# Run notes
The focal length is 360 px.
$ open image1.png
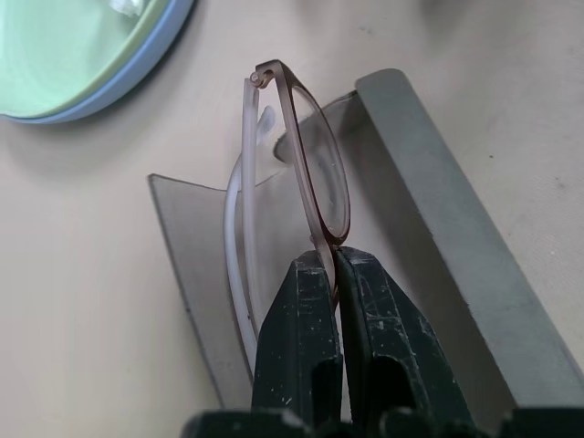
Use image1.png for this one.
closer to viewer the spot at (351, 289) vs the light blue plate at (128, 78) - The spot at (351, 289)
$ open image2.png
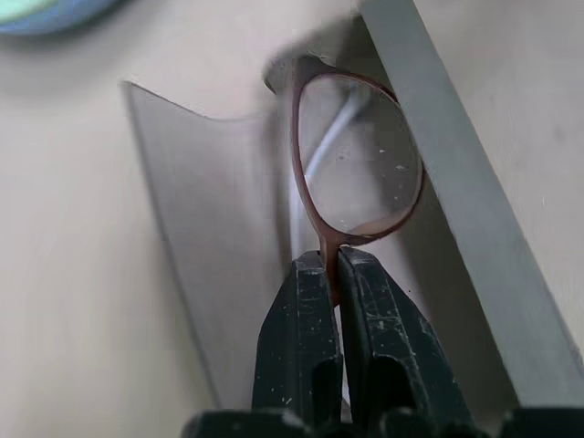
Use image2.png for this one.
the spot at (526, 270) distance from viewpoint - 9.2 centimeters
